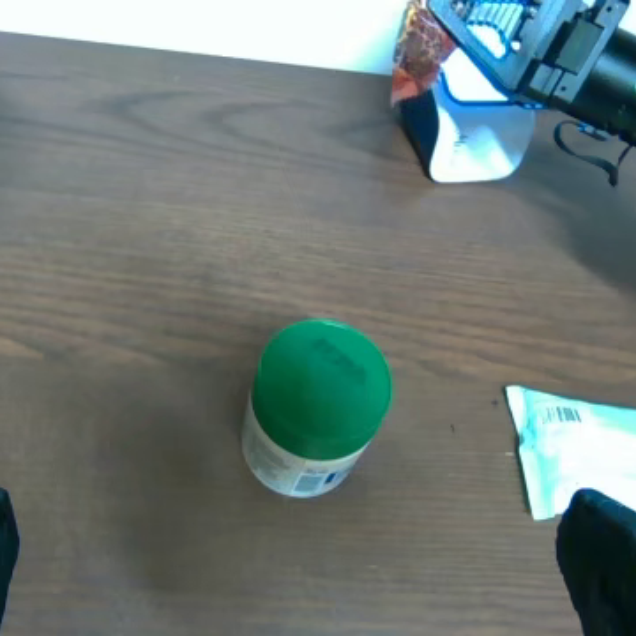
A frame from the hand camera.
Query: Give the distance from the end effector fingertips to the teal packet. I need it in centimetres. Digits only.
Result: 31.4
